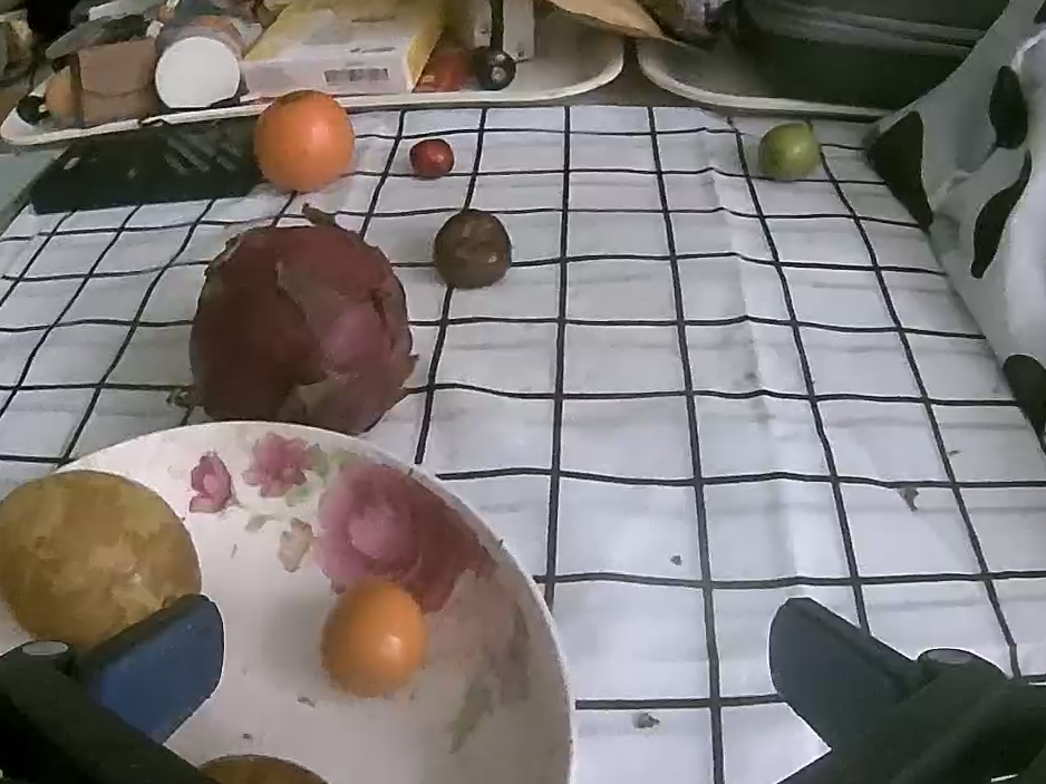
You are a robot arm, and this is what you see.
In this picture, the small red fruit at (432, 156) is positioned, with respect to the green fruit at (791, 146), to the left.
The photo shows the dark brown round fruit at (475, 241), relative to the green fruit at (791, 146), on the left.
